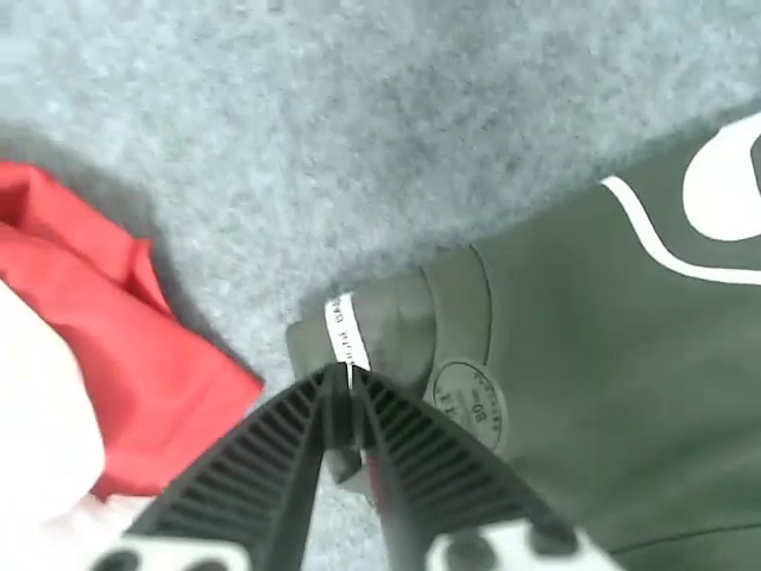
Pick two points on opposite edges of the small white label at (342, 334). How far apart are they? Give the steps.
Real size ≈ 1.1 cm
Endpoints: (330, 338), (359, 330)
Size in the image = √((359 - 330)² + (338 - 330)²) = 30 px
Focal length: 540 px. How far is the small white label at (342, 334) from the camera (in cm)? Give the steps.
Distance = focal length × real size / size in the image = 540 × 1.1 / 30 = 19.8 cm
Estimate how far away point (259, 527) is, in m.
0.081
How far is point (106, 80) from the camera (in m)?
0.203
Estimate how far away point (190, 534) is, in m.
0.078
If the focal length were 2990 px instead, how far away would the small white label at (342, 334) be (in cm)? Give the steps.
Distance = focal length × real size / size in the image = 2990 × 1.1 / 30 = 109.6 cm
